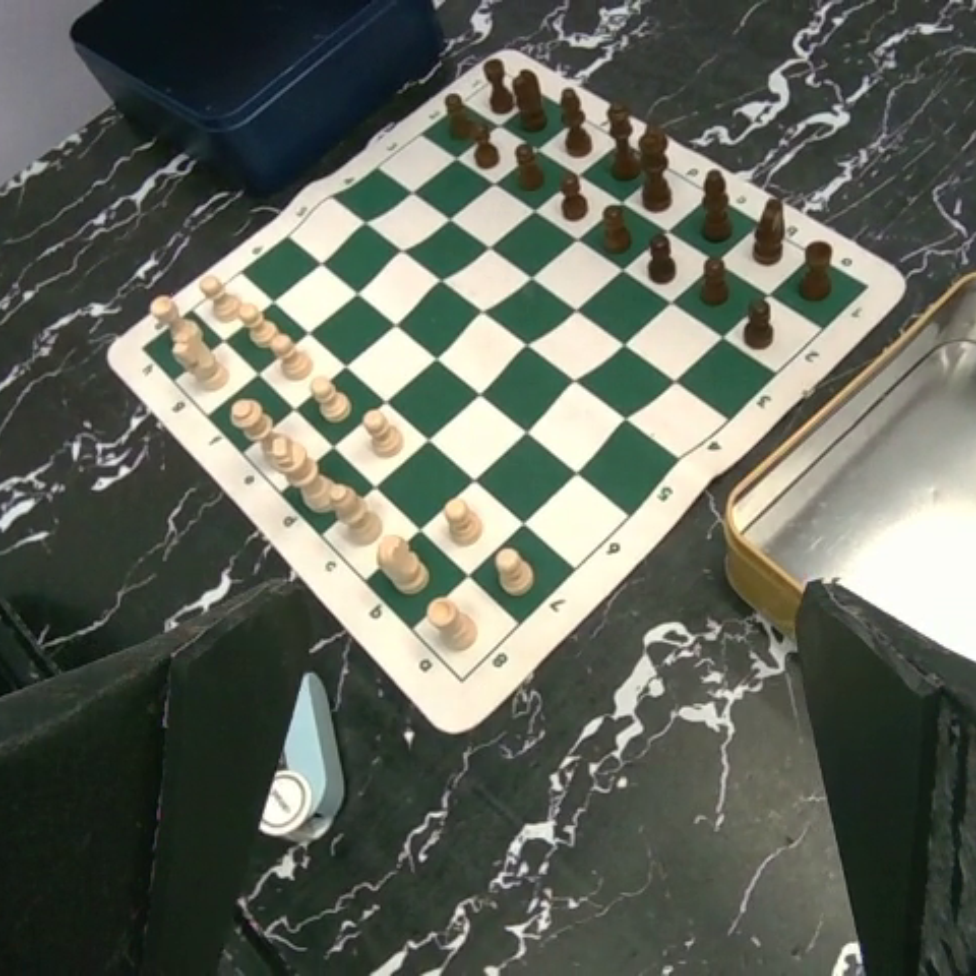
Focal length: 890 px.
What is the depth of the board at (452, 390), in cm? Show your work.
True size ~ 33.3 cm
Edges: (277, 551), (707, 159)
Apparent size = sqrt((707 - 277)**2 + (551 - 159)**2) = 582 px
Depth = focal length * true size / apparent size = 890 * 33.3 / 582 = 50.9 cm
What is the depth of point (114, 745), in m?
0.089
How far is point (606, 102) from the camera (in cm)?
56.6
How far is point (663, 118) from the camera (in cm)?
55.2
